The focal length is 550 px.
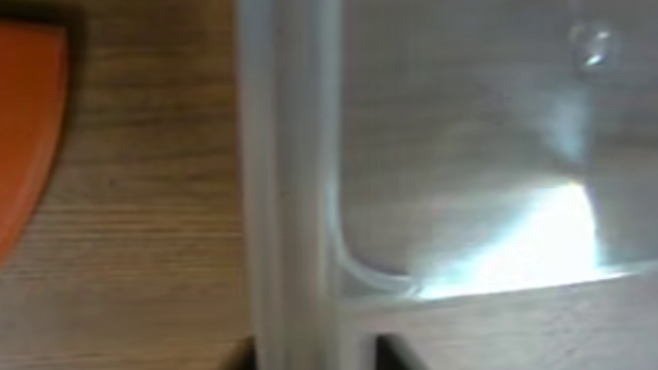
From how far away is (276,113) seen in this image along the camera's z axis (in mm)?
144

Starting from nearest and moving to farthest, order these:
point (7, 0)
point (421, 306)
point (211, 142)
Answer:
point (7, 0), point (211, 142), point (421, 306)

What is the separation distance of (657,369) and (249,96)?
0.628ft

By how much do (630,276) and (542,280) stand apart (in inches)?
1.36

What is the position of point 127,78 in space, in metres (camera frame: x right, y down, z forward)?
(-0.050, -0.026, 0.133)

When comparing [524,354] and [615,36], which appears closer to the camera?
[615,36]

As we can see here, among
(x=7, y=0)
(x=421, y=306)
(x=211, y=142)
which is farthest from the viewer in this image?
(x=421, y=306)

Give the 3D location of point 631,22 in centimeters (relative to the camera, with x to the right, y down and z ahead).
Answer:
(8.6, -4.6, 15.3)

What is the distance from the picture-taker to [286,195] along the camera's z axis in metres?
0.154

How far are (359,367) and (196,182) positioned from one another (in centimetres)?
8.5

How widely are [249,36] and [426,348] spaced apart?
0.391 ft

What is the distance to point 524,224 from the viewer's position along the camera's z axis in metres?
0.174

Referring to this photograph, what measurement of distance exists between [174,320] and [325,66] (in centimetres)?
8.7

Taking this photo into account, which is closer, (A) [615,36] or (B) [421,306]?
(A) [615,36]

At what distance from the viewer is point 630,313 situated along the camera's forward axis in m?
0.199

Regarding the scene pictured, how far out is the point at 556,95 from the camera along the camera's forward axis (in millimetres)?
157

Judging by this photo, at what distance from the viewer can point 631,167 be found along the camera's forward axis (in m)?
0.173

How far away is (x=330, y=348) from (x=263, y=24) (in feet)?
0.342

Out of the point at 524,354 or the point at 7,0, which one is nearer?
the point at 7,0

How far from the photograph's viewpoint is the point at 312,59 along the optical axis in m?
0.139

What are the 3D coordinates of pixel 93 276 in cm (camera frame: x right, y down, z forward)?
(-6.6, 2.6, 15.3)

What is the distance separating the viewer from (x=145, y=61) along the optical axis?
5.20 inches

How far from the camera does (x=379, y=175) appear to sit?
0.515ft
